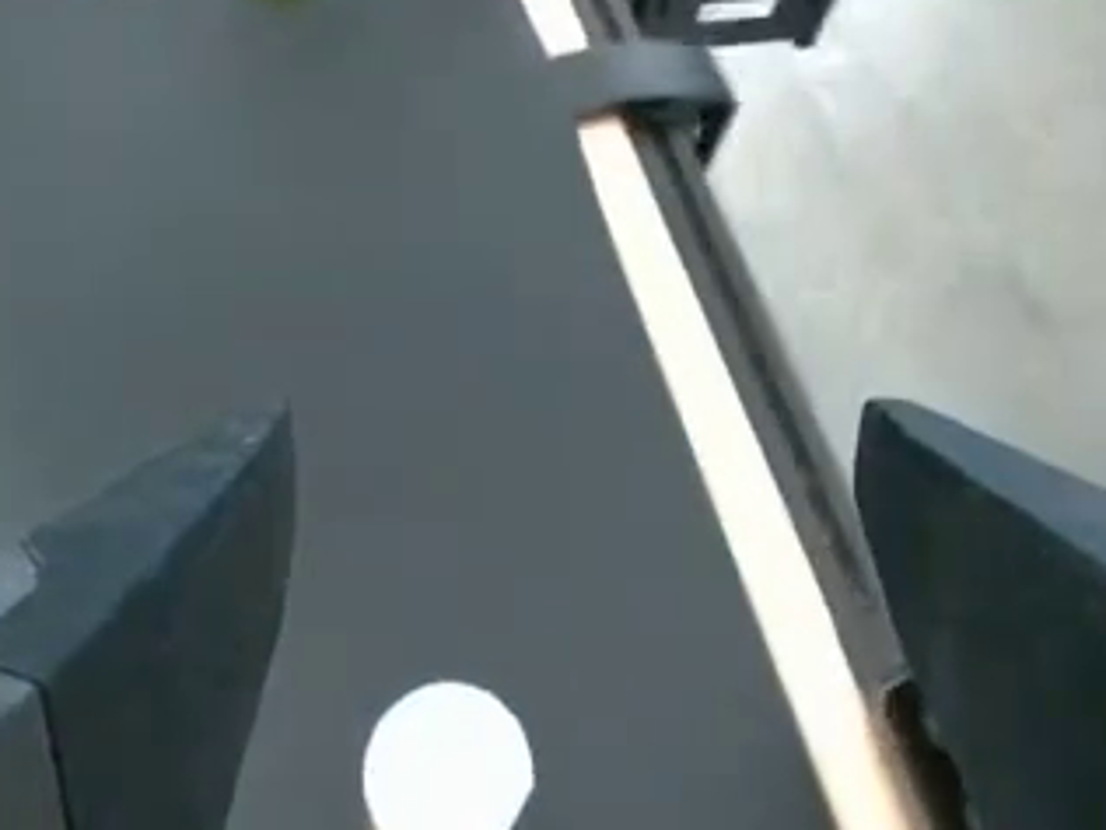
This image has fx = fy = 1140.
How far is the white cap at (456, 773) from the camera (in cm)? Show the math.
Actual size ≈ 2.8 cm
Edge pixels: (365, 773), (533, 773)
Apparent size = 533 − 365 = 168 px
Distance from the camera = focal length × actual size ÷ apparent size = 1140 × 2.8 ÷ 168 = 19.0 cm
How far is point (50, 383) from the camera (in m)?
0.292
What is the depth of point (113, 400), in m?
0.291
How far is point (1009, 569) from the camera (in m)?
0.079
